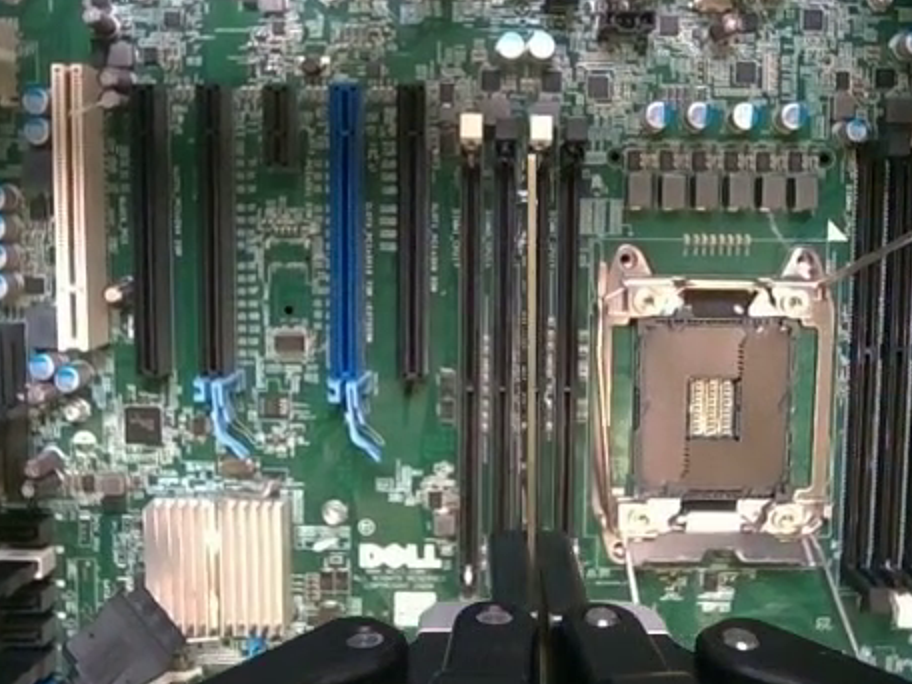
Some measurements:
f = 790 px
Suppose the image is a map with north at the top. Is the heatsink located at (217,561) north of the empty processor socket located at (713,407)?
[A] yes
[B] no

[B]

To centre the heatsink located at (217,561) in a zoomed-in view, which direction should the image itself be dragged, right or left?
[A] left
[B] right

[B]

Would light from a torch held at the empty processor socket located at (713,407) have to travel right or left across the picture to reach the heatsink located at (217,561)?
[A] right
[B] left

[B]

Which side of the photo, top or bottom, should a crop start from so that the empty processor socket located at (713,407) disappears before the heatsink located at (217,561)?
[A] top
[B] bottom

[A]

Which way, left or right, should you tell someone standing in front of the camera and facing it to turn so the empty processor socket located at (713,407) is straight ahead?
[A] right
[B] left

[B]

